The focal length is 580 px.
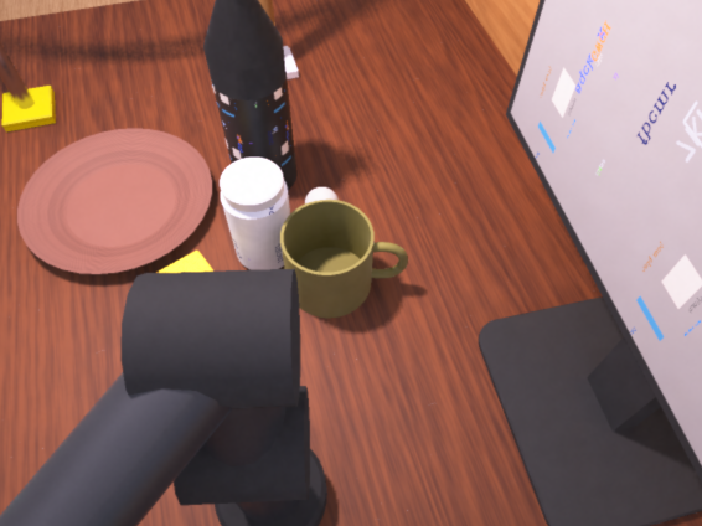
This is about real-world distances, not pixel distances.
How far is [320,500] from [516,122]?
0.409m

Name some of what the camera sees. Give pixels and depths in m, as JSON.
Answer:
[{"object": "plate", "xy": [114, 201], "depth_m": 0.692}, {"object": "mug", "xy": [330, 249], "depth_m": 0.655}, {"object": "monitor", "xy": [659, 247], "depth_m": 0.408}, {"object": "jar", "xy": [256, 211], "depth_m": 0.553}]

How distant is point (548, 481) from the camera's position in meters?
0.511

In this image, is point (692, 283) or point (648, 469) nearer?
point (692, 283)

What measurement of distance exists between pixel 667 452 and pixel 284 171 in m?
0.488

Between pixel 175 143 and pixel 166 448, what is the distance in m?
0.523

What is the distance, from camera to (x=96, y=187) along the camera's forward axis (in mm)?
703

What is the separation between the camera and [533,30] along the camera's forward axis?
52.6 centimetres

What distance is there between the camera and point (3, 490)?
0.517 metres

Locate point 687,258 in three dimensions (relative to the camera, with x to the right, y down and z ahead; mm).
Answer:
(225, -3, 381)

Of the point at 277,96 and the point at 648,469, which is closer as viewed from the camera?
the point at 648,469

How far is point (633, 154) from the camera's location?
1.371ft

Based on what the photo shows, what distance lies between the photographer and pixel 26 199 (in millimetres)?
674

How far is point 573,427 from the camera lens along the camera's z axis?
1.766ft

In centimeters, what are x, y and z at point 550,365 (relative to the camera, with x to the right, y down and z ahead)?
(19.9, 10.2, 57.3)

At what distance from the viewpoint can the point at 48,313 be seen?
61.4 cm

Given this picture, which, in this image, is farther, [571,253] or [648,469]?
[571,253]

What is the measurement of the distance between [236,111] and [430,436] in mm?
372
